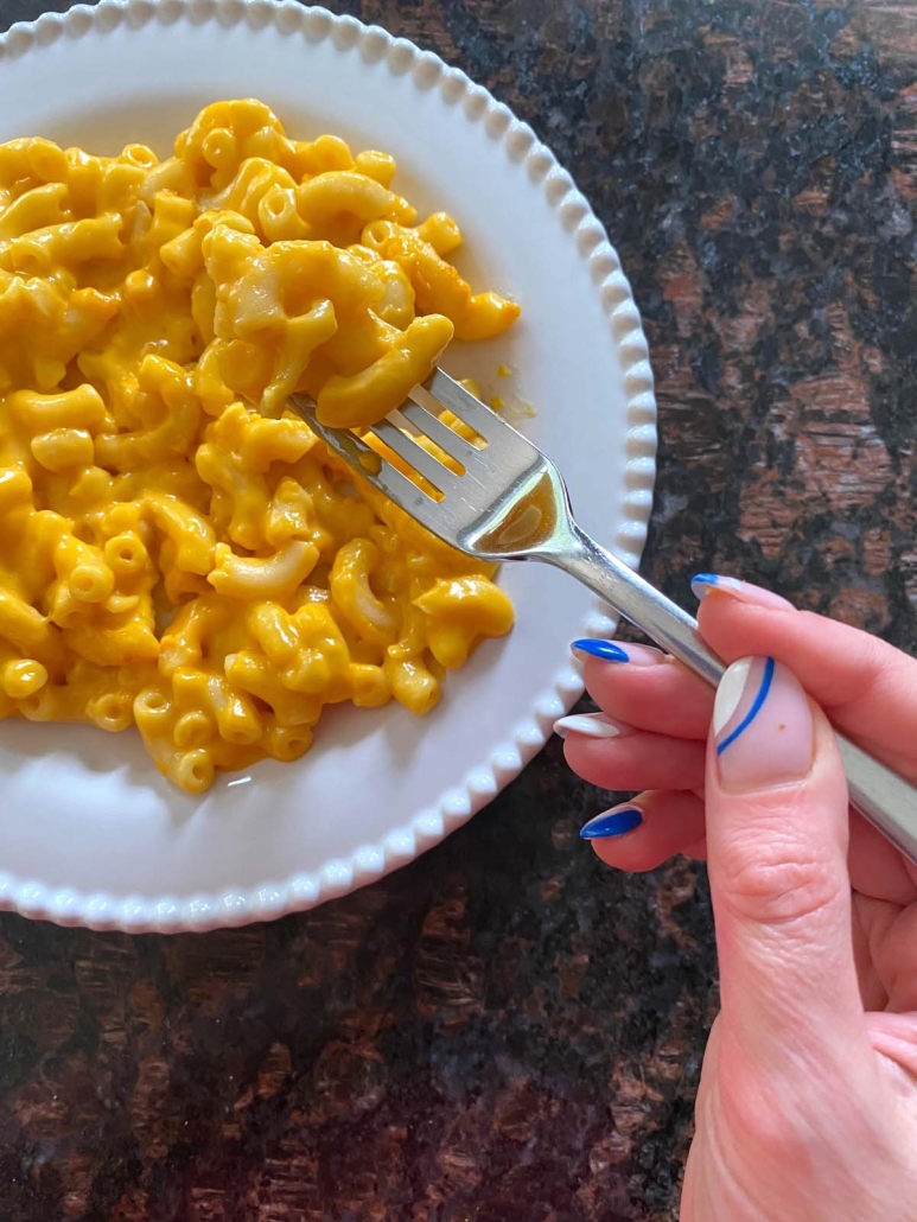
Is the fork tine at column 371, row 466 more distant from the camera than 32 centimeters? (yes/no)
no

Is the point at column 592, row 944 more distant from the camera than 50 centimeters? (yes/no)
no

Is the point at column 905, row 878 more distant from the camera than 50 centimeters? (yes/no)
no

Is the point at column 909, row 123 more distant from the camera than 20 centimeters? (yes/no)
yes

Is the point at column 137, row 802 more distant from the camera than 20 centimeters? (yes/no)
yes

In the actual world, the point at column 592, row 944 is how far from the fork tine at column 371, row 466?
10.9 centimeters

